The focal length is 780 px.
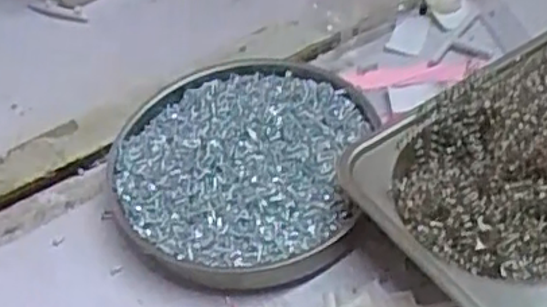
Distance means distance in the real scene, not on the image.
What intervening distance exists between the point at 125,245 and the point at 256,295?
70mm

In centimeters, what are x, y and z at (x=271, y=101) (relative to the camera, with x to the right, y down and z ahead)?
(-0.1, -2.7, 40.7)

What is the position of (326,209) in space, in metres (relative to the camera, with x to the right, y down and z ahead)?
(0.024, 0.026, 0.358)

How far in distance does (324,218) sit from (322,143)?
0.159 feet

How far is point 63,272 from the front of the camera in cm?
38.3

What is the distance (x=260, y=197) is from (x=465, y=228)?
0.10 metres

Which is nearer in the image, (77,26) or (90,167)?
(90,167)

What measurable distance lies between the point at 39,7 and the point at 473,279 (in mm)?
334

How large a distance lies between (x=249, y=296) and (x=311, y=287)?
0.03m

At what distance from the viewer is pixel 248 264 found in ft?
1.16

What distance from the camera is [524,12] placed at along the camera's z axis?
1.557ft

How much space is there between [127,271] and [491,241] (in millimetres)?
171

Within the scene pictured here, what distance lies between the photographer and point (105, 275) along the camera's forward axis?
1.235ft

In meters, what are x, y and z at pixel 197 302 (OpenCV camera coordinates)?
(-0.035, 0.069, 0.362)

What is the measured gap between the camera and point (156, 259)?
0.36 m

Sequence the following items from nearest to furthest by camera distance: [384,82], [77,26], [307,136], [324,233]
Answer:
[324,233], [307,136], [384,82], [77,26]

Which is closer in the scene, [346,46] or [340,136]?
[340,136]

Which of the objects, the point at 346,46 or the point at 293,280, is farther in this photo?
the point at 346,46

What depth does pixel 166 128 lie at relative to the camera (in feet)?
1.33

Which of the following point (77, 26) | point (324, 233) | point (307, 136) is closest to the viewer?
point (324, 233)

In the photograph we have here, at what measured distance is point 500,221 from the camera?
32.2cm

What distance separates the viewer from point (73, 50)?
52.0 centimetres

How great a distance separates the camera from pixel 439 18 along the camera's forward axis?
0.47 m
